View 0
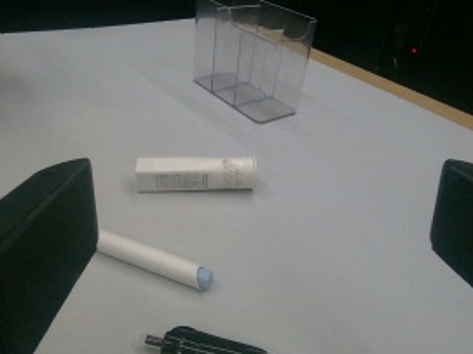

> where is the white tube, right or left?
left
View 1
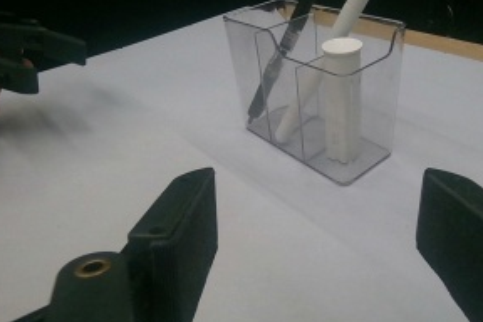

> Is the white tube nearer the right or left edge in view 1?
right
